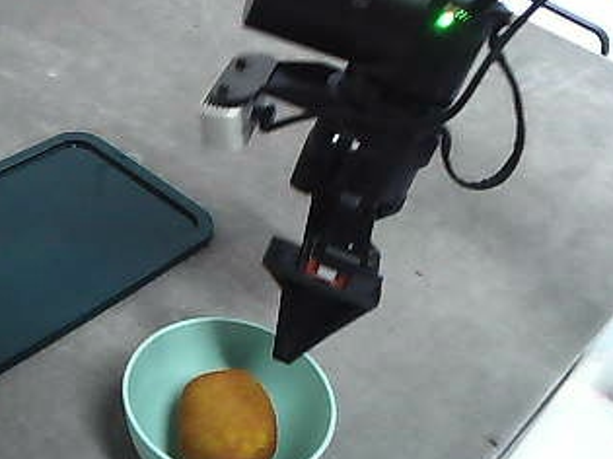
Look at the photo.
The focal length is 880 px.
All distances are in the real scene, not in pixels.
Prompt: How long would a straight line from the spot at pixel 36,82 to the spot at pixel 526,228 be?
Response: about 44.5 centimetres

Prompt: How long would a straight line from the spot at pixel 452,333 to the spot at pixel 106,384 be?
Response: about 25.6 centimetres

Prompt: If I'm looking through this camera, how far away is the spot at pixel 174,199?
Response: about 68.8 centimetres

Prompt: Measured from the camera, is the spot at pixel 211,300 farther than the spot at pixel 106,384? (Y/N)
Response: Y

